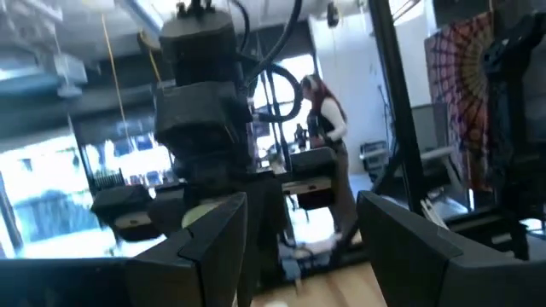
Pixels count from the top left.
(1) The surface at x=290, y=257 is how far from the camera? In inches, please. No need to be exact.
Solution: Its depth is about 26 inches.
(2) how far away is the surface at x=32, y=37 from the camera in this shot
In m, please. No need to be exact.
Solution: 3.13 meters, roughly.
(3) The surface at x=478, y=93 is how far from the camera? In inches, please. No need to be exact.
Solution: I'd say 96 inches.
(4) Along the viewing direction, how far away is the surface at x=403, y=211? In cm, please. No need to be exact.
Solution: The camera is 8 centimeters from the surface at x=403, y=211.
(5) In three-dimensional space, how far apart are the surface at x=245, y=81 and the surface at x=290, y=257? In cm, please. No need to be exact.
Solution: I'd say 51 centimeters.
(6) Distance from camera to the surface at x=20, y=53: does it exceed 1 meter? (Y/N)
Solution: Y
